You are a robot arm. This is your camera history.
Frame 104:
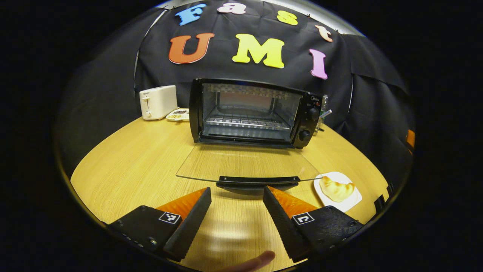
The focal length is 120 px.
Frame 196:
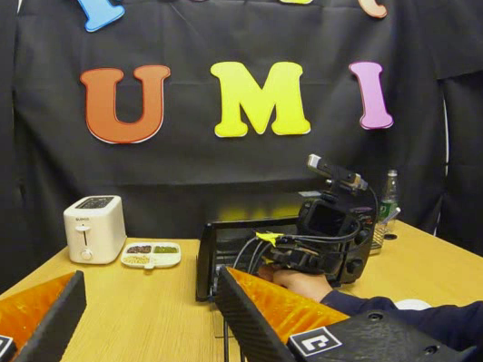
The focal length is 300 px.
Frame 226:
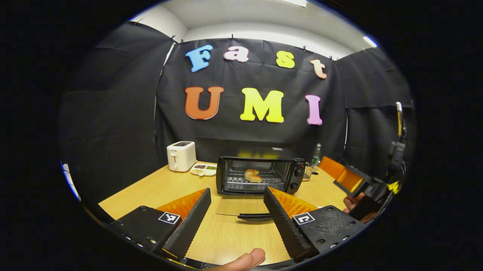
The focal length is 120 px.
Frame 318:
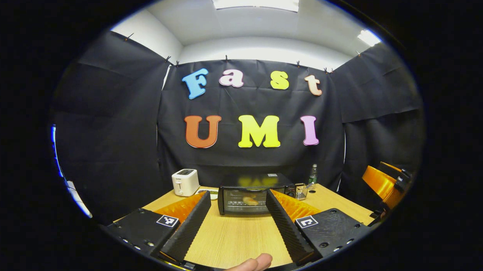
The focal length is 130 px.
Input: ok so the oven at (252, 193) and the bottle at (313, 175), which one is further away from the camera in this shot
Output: bottle
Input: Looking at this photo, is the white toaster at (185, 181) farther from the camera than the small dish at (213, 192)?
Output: No
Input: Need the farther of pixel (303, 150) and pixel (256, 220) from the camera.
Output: pixel (303, 150)
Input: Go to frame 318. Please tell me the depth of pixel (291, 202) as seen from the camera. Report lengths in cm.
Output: 10.4
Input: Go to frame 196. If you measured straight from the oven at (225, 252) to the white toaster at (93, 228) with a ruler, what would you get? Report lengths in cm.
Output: 30.8
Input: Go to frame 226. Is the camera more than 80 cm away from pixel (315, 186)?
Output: No
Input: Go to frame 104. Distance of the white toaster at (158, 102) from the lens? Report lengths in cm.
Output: 38.2
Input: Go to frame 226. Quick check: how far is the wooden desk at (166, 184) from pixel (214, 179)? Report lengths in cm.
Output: 23.3
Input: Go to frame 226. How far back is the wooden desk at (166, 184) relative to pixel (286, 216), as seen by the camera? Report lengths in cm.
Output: 34.4
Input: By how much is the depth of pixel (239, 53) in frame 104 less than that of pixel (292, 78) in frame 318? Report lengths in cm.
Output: 50.7
